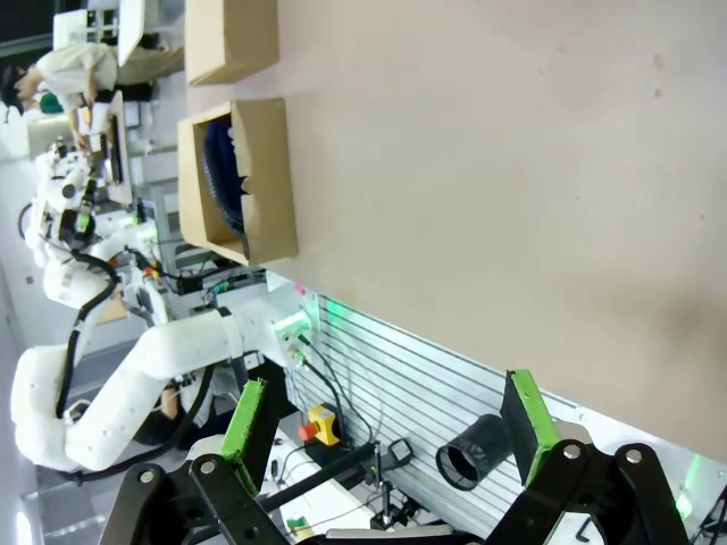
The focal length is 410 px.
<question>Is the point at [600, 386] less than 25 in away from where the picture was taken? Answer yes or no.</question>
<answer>Yes.</answer>
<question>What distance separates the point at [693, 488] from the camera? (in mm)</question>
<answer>Roughly 332 mm.</answer>
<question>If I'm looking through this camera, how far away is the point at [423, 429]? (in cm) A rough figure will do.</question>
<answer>Roughly 74 cm.</answer>
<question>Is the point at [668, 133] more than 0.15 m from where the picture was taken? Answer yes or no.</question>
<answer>Yes.</answer>
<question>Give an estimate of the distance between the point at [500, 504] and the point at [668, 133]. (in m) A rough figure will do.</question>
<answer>Roughly 0.65 m.</answer>
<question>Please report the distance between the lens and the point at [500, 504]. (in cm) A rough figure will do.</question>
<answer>Roughly 63 cm.</answer>
